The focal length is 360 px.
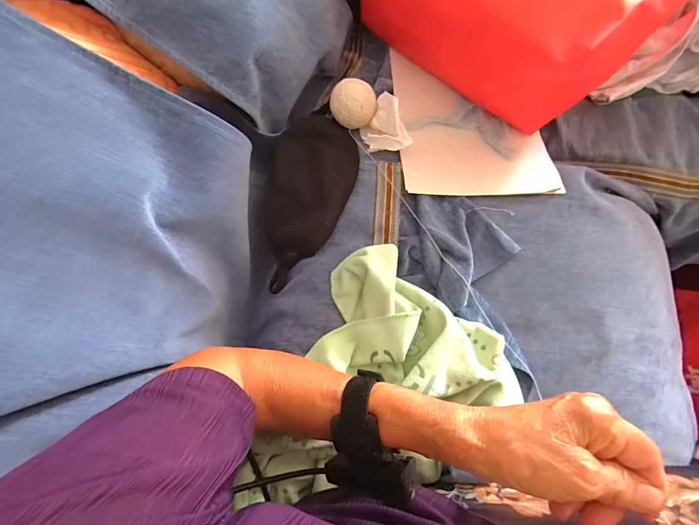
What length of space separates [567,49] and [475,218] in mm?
179

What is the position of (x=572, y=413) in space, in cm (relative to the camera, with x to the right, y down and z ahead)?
(13.2, 9.0, 21.5)

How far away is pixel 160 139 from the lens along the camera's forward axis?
0.362 meters

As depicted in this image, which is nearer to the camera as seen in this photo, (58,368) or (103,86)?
(58,368)

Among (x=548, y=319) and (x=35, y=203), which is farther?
(x=548, y=319)

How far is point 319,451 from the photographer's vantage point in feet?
1.175

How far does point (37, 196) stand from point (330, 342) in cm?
28.3

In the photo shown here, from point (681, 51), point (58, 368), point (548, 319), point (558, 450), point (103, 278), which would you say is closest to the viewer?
point (558, 450)

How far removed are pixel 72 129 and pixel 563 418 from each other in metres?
0.439

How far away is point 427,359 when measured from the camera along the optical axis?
0.337 metres

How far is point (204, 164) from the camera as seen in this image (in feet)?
1.240

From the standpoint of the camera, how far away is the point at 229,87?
394 millimetres

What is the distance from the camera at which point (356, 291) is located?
391 mm

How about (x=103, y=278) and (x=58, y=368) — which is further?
(x=103, y=278)

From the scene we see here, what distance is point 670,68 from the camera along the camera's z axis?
0.465 m

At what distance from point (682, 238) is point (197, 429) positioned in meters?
0.687

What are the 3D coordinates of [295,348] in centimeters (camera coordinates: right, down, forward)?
(-6.0, 9.5, 39.7)

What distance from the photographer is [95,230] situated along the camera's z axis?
31.3cm

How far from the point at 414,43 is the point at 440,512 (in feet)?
1.724

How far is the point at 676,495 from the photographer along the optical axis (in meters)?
0.333

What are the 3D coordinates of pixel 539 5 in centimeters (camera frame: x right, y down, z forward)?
(18.3, -24.8, 34.9)

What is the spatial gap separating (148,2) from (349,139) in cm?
24.3

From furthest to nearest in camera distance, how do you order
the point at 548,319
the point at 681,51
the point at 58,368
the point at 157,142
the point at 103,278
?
the point at 681,51, the point at 548,319, the point at 157,142, the point at 103,278, the point at 58,368
